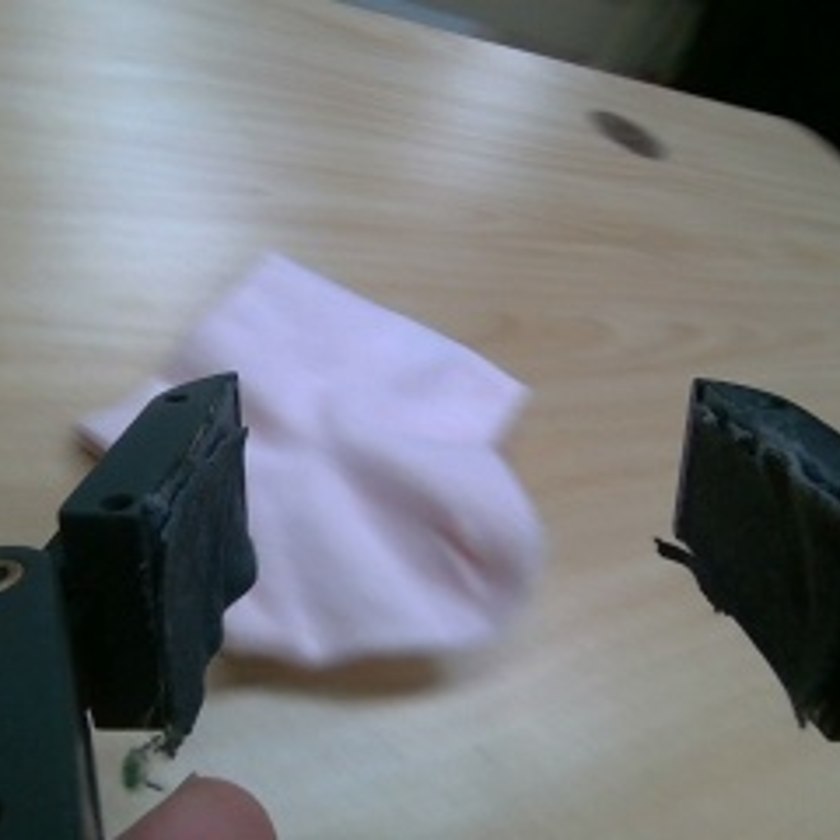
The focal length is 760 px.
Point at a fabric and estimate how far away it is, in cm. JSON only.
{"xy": [397, 530], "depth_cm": 15.5}
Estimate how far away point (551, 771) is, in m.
0.151
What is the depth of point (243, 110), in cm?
28.6
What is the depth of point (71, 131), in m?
0.237
